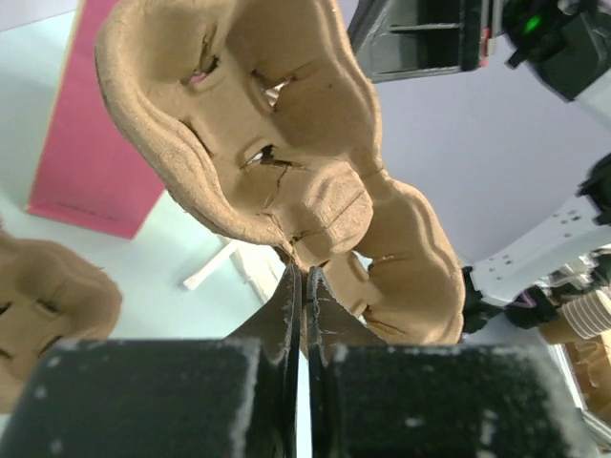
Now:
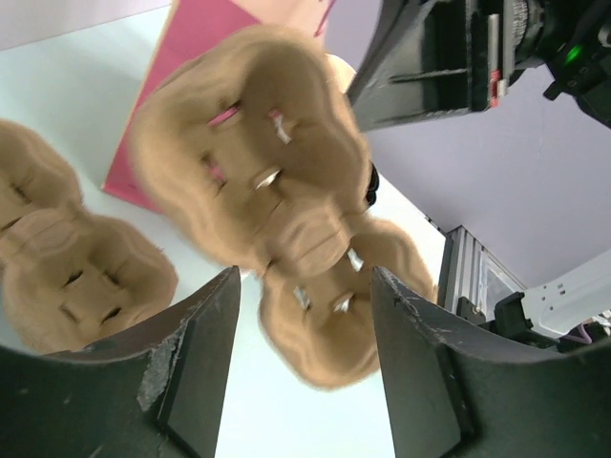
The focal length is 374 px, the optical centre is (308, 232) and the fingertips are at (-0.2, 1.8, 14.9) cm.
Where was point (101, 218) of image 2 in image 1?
[27, 242]
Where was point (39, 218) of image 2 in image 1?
out of view
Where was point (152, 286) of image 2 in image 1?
[94, 308]
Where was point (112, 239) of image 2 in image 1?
[42, 264]
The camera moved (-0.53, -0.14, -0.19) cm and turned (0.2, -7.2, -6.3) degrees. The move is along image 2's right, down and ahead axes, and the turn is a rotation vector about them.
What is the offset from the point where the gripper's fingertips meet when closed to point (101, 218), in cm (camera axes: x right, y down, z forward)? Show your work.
Match in image 1: (27, 242)
Lens distortion: small
Corrected for the turn = (27, 242) rotated by (-0.2, 7.2, 6.3) degrees = (95, 216)
Parallax in x = 95 - 101 = -6 px, too small to triangulate
Estimated depth ~ 31.1 cm
Right of the camera ~ -17.4 cm
Down from the camera ~ -1.1 cm
Offset = (right, down, depth) - fingertips = (-17.4, -1.1, 31.1) - (-0.2, 1.8, 14.9) = (-17.2, -2.9, 16.2) cm
Would closing now pinch that exact spot? no
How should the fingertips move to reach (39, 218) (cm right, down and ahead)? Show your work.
Match in image 1: out of view, so can't triangulate
Estimated depth ~ 27.9 cm
Right of the camera ~ -20.3 cm
Down from the camera ~ -1.0 cm
Offset = (right, down, depth) - fingertips = (-20.3, -1.0, 27.9) - (-0.2, 1.8, 14.9) = (-20.1, -2.8, 13.0) cm
Would closing now pinch that exact spot? no
